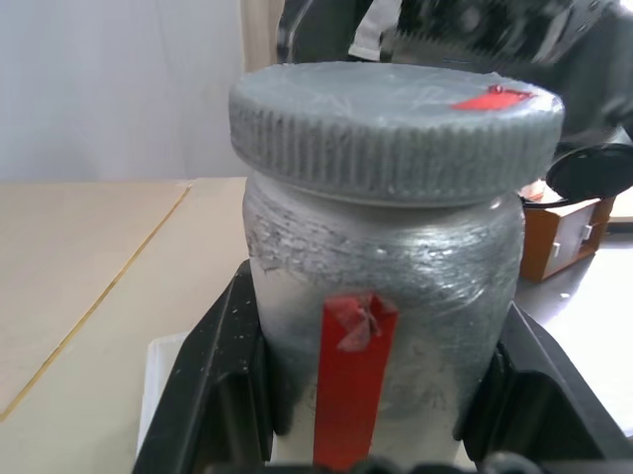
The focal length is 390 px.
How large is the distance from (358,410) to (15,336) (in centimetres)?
35.8

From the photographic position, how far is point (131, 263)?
403mm

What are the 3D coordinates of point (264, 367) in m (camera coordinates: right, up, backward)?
(-0.009, -0.022, -0.065)

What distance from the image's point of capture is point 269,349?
6.5cm

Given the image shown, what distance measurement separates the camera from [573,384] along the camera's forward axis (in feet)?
0.192

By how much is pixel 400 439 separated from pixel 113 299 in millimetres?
349

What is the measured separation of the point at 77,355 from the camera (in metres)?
0.290

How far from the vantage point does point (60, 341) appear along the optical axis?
0.998ft

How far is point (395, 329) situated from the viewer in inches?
2.16

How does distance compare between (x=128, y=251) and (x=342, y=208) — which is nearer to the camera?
(x=342, y=208)

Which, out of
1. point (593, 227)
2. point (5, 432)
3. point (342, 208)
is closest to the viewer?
point (342, 208)

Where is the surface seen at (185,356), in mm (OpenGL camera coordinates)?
(-21, -19, -62)

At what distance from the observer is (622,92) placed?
105 mm

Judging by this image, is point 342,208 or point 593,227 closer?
point 342,208

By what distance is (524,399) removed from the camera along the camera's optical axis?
61mm

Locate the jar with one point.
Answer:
(381, 327)
